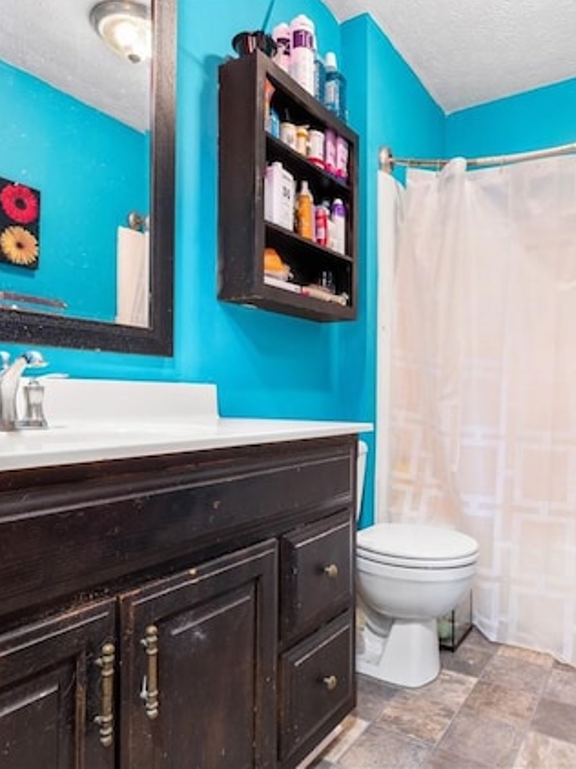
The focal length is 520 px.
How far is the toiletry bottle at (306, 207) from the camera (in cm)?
171.6
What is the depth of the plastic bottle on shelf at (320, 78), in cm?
177.5
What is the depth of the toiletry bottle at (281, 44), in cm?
166.5
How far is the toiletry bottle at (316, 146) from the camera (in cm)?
171.7
